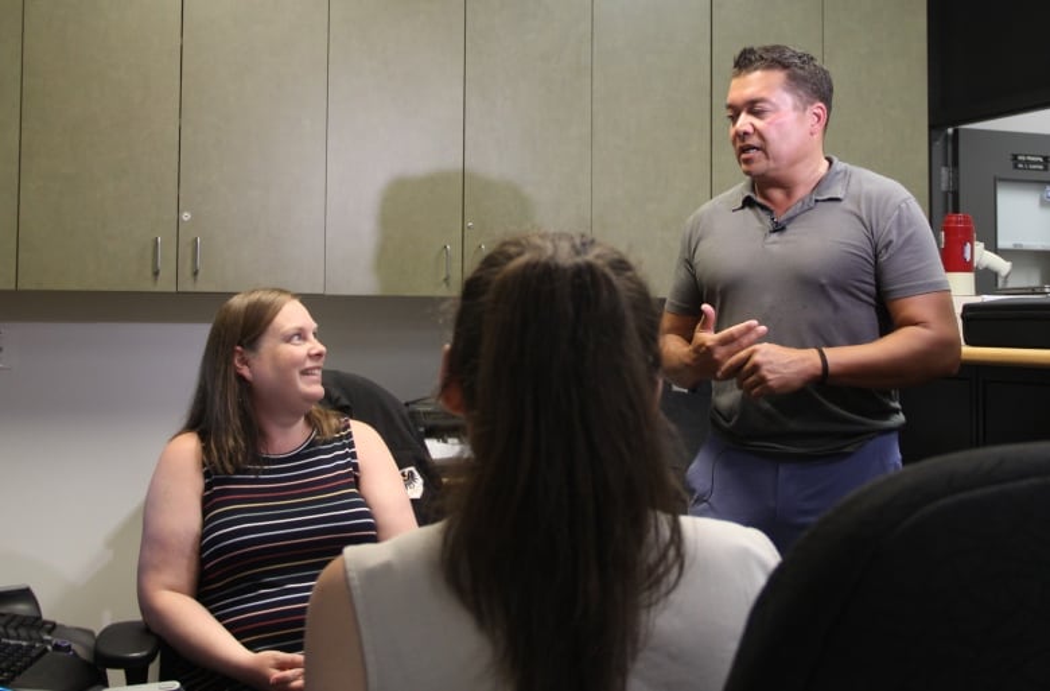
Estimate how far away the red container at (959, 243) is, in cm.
296.9
